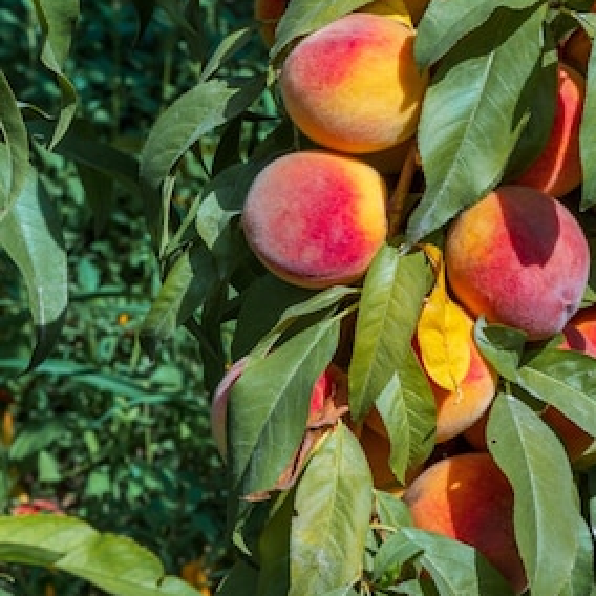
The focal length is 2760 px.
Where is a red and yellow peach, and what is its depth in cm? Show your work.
Location: (315, 217)
Endpoints: (242, 219), (385, 217)
Size in pixels = sqrt((385 - 242)**2 + (219 - 217)**2) = 143 px
Real size ~ 6.7 cm
Distance from the camera = focal length * real size / size in pixels = 2760 * 6.7 / 143 = 129.3 cm
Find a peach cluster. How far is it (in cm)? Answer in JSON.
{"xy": [378, 147], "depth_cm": 130.1}
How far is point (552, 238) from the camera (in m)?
1.288
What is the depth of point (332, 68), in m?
1.278
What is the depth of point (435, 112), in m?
1.257
